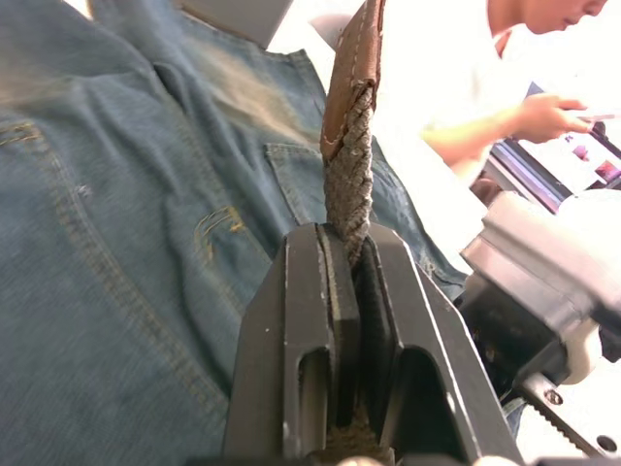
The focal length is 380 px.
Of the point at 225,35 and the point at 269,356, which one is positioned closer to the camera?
the point at 269,356

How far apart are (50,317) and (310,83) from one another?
452mm

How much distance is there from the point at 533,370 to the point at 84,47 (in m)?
0.336

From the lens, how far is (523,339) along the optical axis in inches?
4.96

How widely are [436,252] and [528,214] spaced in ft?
0.956

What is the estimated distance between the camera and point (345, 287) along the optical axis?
0.215 feet

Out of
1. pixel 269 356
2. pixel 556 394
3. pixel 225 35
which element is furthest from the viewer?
pixel 225 35

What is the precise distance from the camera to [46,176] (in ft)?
0.612

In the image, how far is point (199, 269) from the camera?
20.6 centimetres

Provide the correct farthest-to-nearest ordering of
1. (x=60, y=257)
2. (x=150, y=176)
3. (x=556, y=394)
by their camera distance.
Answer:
(x=150, y=176)
(x=60, y=257)
(x=556, y=394)

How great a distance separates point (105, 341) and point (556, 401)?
181mm

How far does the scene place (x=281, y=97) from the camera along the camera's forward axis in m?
0.454

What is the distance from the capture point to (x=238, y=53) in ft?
1.554

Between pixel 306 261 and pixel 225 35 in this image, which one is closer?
pixel 306 261

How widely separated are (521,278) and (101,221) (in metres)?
0.189

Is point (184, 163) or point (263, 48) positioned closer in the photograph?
point (184, 163)

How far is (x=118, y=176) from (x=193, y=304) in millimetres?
87

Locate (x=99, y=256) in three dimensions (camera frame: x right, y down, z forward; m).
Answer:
(-0.102, 0.013, 0.183)

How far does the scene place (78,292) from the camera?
6.68 inches

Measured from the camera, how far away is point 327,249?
7.2 cm

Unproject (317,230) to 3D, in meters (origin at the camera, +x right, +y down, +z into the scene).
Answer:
(0.001, 0.000, 0.078)

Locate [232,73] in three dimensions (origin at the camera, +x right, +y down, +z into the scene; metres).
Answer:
(-0.087, -0.174, 0.423)

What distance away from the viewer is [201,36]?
0.443 meters
